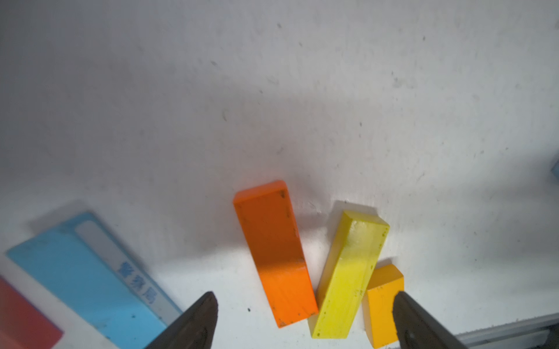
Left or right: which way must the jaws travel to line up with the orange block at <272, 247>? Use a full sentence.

In the photo, the orange block at <272, 247> is found to the left of the gripper.

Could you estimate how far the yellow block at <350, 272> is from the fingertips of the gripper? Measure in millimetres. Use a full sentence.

Measured at the fingertips, my distance to the yellow block at <350, 272> is 52 mm.

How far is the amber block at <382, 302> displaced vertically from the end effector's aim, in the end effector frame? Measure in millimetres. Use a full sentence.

In the wrist view, the vertical jog that puts the tool tip in line with the amber block at <382, 302> is 49 mm down.

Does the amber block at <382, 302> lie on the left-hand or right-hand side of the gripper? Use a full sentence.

Compared with the jaws, the amber block at <382, 302> is off to the right.

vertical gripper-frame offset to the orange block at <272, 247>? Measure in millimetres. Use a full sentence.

In the tool frame, the orange block at <272, 247>'s up/down displacement from the approach line is 9 mm up.

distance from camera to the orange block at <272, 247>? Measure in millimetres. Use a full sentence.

The camera sees the orange block at <272, 247> at a depth of 110 mm.

